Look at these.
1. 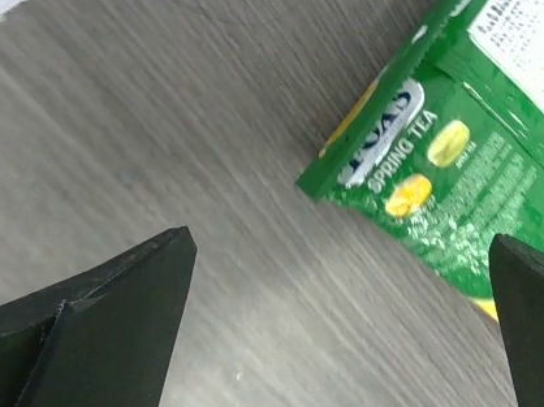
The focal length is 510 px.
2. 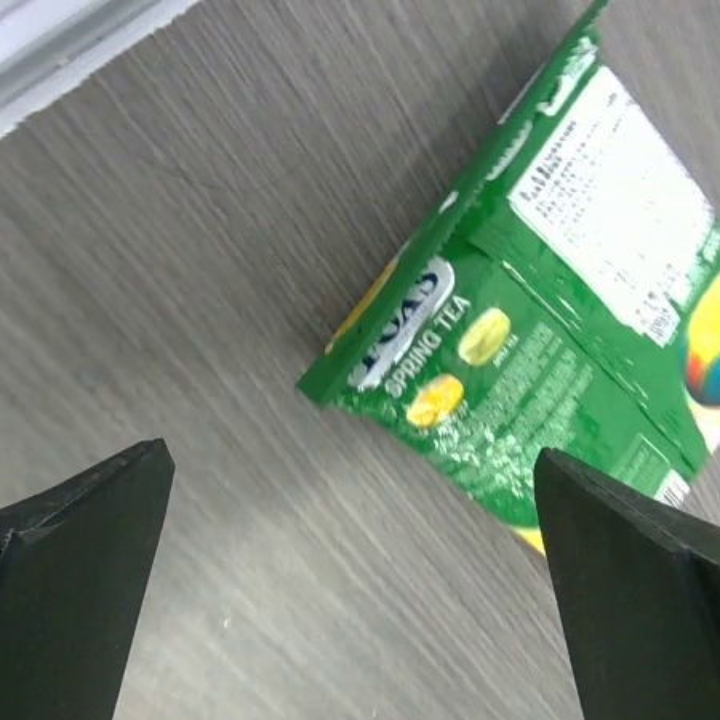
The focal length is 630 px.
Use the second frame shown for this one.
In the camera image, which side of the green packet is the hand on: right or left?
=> left
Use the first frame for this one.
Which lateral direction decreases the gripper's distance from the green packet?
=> right
